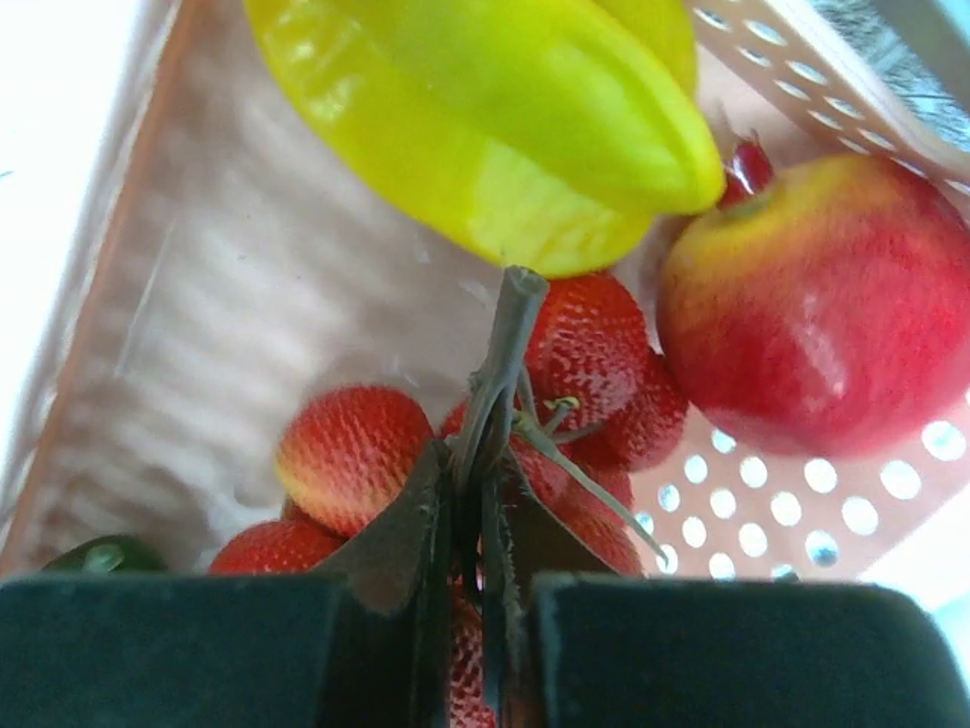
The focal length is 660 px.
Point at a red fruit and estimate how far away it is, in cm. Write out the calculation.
Location: (355, 439)
Edges: (297, 505), (407, 394)
Size in the image = √((407 − 297)² + (505 − 394)²) = 156 px
Physical size ≈ 3.6 cm
Distance from the camera = focal length × physical size ÷ size in the image = 660 × 3.6 ÷ 156 = 15.2 cm
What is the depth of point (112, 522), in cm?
18.7
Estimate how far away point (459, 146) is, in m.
0.106
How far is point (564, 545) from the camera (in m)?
0.085
